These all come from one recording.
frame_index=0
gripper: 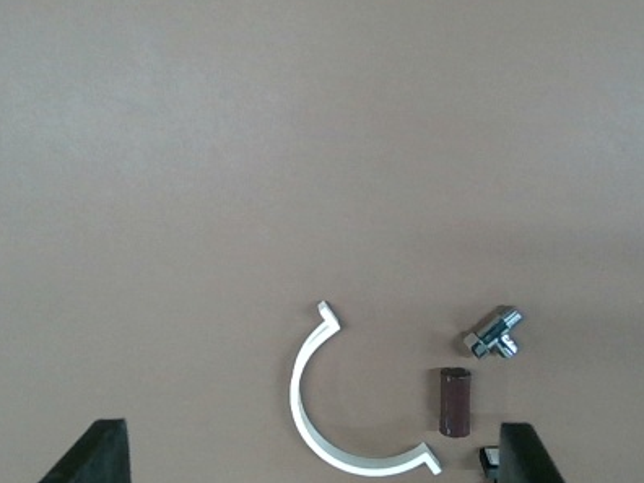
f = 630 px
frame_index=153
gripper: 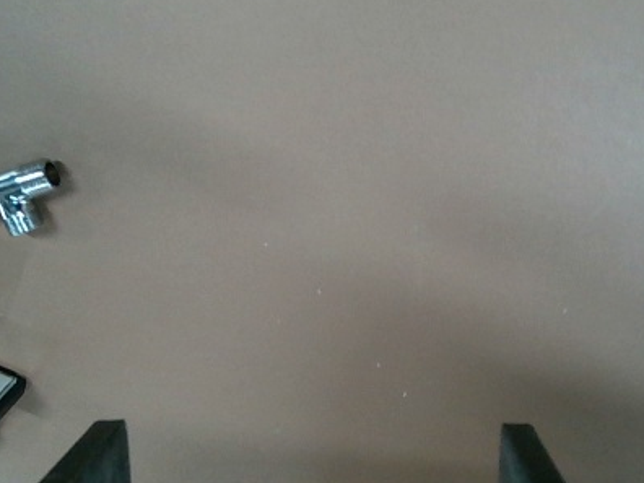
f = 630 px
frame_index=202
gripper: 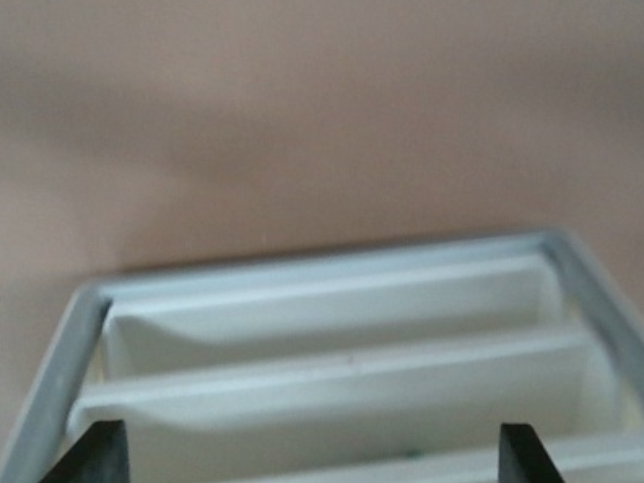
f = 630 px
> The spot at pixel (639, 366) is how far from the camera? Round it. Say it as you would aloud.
Twenty-nine centimetres
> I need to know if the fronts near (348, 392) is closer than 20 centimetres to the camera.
No
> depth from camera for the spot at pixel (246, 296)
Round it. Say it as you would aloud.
Thirty-six centimetres
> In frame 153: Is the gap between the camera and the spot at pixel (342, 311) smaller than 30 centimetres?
No
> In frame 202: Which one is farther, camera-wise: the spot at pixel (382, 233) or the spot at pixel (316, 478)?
The spot at pixel (382, 233)
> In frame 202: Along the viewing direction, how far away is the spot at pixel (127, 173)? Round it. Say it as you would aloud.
Thirty-four centimetres
